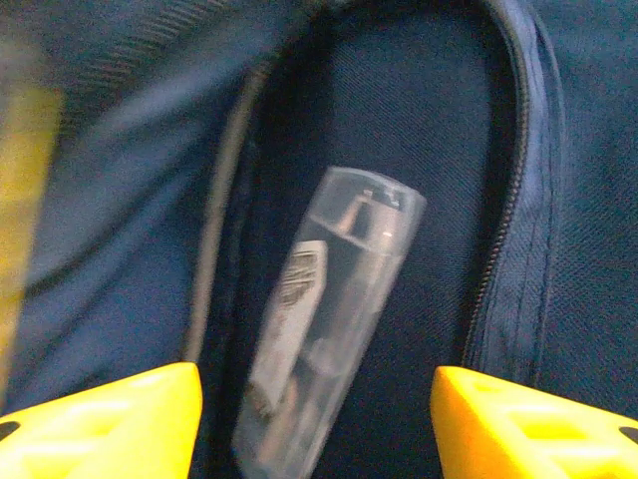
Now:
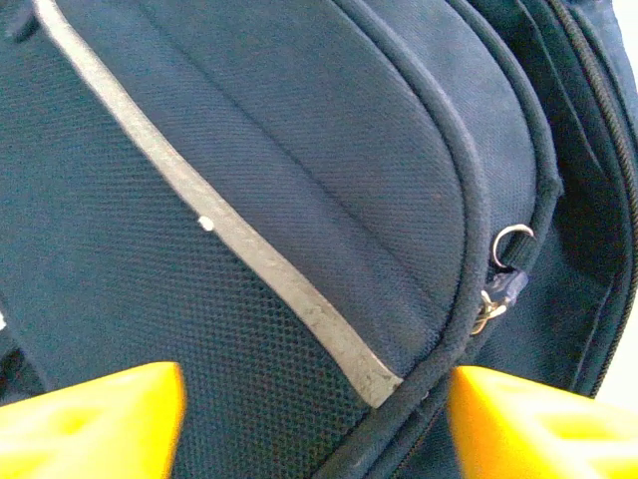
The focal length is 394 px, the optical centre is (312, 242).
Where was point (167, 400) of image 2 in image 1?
on the gripper
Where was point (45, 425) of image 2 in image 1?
on the gripper
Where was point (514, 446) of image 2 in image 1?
on the gripper
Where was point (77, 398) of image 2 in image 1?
on the gripper
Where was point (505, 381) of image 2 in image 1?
on the gripper
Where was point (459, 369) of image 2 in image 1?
on the gripper
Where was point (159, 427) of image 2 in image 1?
on the gripper
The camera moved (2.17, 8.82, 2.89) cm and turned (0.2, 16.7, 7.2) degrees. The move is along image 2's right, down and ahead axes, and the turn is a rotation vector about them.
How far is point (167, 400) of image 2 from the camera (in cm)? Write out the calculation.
Same point in image 1: it moves with the camera, so can't triangulate
Estimated depth ≈ 8.6 cm
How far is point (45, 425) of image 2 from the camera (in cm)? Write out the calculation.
Same point in image 1: it moves with the camera, so can't triangulate
Estimated depth ≈ 6.6 cm
